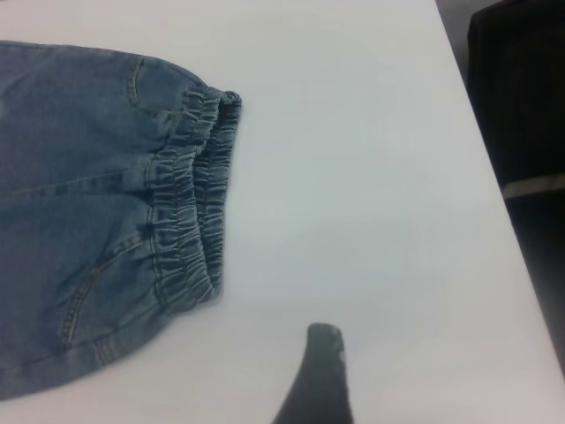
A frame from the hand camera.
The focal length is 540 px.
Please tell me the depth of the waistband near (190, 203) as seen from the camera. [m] Roughly 0.508m from the viewpoint.
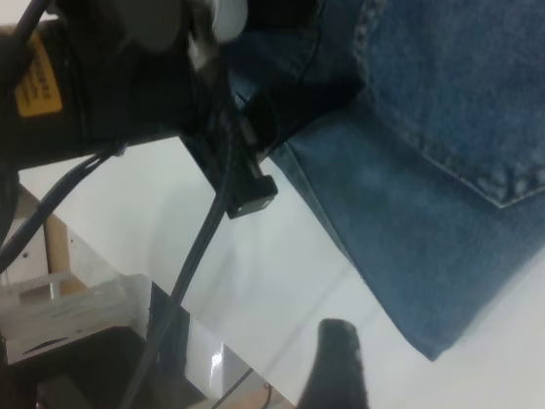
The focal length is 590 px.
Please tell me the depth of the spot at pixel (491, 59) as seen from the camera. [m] Roughly 0.247m from the viewpoint.
